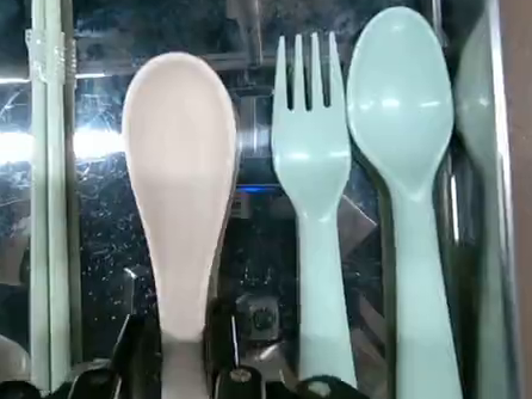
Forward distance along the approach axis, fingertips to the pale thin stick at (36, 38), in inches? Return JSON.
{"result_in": 1.0}
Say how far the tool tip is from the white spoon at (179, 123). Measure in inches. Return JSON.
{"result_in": 2.8}
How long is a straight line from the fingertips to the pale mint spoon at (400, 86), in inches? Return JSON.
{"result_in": 4.2}
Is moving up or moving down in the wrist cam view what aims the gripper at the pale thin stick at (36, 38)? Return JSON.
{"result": "up"}
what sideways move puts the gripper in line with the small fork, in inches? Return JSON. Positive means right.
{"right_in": 1.6}
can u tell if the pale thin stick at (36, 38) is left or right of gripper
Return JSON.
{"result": "left"}
